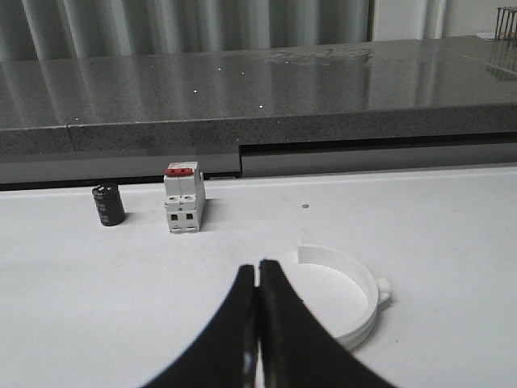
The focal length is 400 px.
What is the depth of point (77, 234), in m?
0.485
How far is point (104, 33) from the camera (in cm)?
105.4
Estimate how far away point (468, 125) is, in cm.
52.9
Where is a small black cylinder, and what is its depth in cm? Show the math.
Pixel: (107, 196)
Endpoints: (103, 183), (114, 225)
Size in pixels = √((114 - 103)² + (225 - 183)²) = 43 px
Physical size ≈ 5.3 cm
Depth = focal length · physical size / size in pixels = 400 · 5.3 / 43 = 49.3 cm
